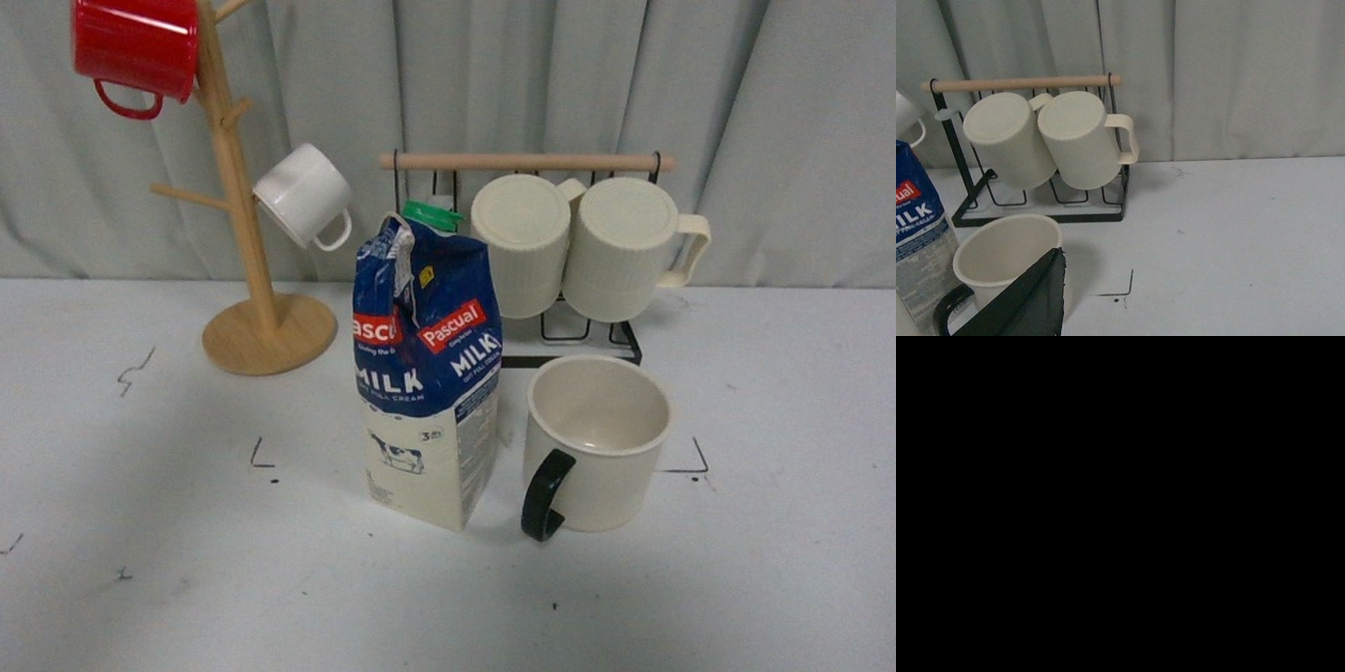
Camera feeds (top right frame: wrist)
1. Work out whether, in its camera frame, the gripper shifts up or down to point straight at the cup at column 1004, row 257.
down
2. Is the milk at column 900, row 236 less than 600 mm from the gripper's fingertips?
yes
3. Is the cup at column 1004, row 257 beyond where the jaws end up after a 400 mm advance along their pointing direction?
no
